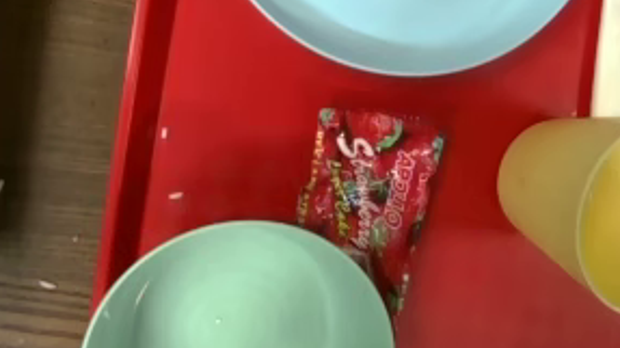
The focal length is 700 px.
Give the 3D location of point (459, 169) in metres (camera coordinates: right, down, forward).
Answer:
(0.070, -0.002, 0.325)

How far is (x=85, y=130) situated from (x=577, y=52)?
22.6cm

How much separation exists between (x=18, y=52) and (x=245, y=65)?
8.9 cm

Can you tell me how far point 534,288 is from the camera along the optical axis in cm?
34.4

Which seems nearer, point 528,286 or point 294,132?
point 294,132

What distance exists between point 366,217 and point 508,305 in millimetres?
90

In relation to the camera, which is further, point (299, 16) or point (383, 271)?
point (383, 271)

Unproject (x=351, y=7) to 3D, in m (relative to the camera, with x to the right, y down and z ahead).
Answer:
(0.018, -0.072, 0.298)

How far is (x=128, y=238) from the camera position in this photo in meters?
0.296

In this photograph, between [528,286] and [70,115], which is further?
[528,286]

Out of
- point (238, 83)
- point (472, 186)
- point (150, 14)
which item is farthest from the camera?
point (472, 186)

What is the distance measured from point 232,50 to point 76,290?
120 mm

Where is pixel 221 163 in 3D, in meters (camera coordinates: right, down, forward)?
(-0.037, -0.005, 0.302)

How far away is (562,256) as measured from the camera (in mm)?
267

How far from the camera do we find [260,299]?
0.314 m

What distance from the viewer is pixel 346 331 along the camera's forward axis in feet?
1.025

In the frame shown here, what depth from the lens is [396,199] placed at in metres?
0.313

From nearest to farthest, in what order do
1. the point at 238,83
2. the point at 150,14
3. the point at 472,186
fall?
the point at 150,14, the point at 238,83, the point at 472,186

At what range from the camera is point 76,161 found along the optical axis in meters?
0.294

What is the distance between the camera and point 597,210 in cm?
31.7

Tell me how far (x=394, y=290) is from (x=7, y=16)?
7.71 inches

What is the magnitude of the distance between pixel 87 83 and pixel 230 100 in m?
0.058

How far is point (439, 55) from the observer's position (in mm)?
302
